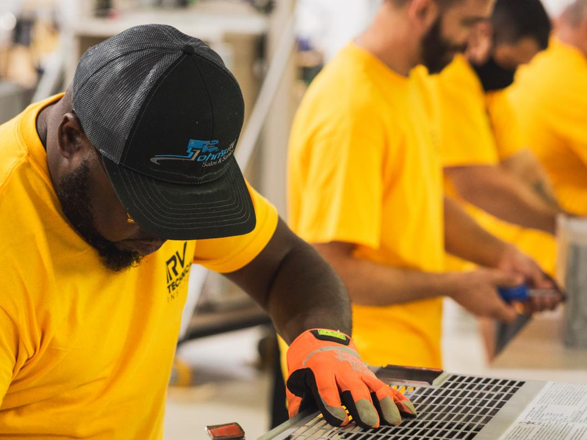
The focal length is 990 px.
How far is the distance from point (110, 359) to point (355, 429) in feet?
1.21

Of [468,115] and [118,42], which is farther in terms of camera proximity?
[468,115]

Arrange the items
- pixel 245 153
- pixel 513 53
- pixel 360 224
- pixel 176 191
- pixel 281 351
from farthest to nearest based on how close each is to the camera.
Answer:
1. pixel 245 153
2. pixel 513 53
3. pixel 281 351
4. pixel 360 224
5. pixel 176 191

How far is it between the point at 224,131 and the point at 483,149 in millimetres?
1527

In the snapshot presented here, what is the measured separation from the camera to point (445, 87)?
2571mm

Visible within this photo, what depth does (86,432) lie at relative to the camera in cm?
133

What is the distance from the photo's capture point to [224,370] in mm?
4707

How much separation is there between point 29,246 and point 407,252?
978 mm

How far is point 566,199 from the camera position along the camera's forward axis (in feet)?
10.8

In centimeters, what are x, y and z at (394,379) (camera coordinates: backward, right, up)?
(-132, 14, -21)

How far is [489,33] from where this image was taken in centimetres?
272

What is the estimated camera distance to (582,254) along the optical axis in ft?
6.97

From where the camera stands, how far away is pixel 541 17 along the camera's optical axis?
273 cm

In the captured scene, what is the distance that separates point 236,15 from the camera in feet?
14.1

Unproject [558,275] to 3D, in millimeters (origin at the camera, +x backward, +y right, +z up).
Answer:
(-2444, 663, -140)

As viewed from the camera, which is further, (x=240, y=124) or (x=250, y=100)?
(x=250, y=100)

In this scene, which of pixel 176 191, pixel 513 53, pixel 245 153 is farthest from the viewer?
pixel 245 153

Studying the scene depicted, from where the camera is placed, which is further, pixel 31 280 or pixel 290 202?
pixel 290 202

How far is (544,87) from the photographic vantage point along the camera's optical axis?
316cm

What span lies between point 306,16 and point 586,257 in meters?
7.07

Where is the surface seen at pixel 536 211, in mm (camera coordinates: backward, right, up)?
(-2852, 708, 25)

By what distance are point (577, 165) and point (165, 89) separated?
7.84 ft

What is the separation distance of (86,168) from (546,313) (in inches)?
69.3
